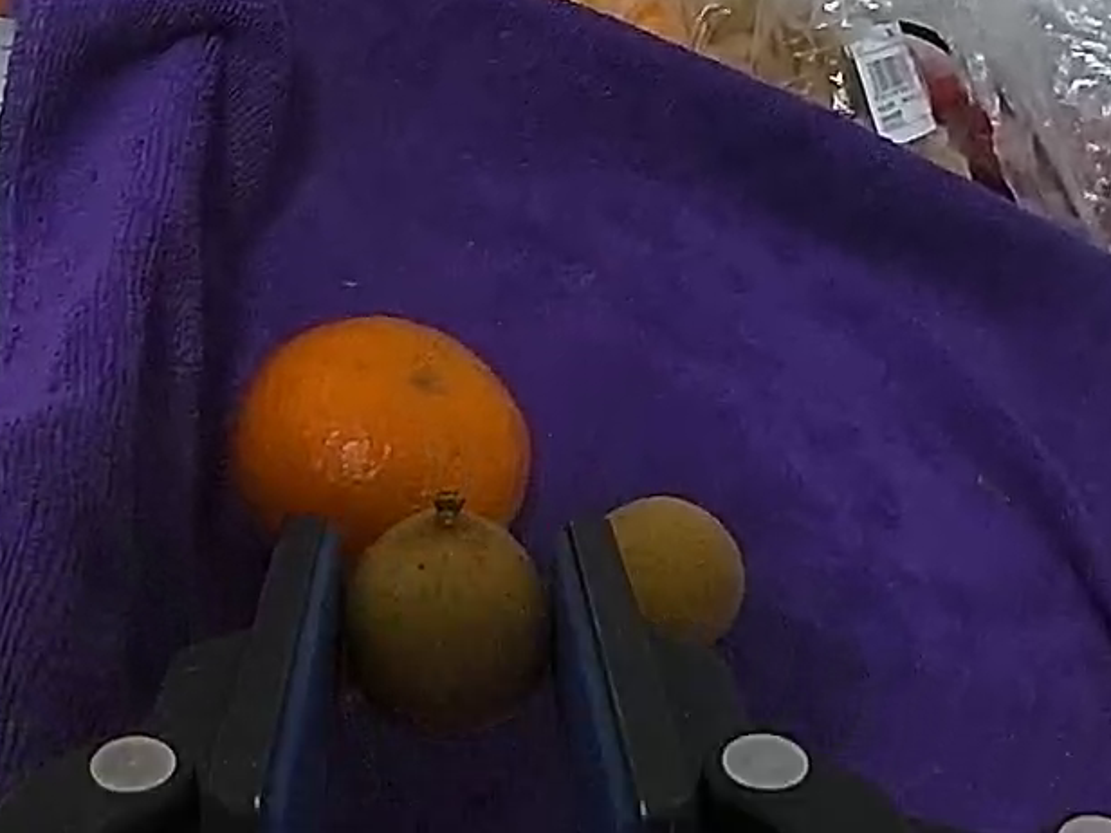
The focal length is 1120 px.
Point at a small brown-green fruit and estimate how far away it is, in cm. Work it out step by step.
Pixel: (444, 617)
Edge pixels: (384, 530), (503, 709)
Size in the image = sqrt((503 - 384)**2 + (709 - 530)**2) = 215 px
Actual size ~ 2.3 cm
Distance = focal length * actual size / size in the image = 1120 * 2.3 / 215 = 12.0 cm
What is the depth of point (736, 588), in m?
0.162
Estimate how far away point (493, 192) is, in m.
0.241
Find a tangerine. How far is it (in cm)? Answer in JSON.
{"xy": [381, 428], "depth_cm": 14.5}
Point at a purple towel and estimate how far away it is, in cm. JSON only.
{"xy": [733, 283], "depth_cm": 25.8}
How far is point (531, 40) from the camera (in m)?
0.248
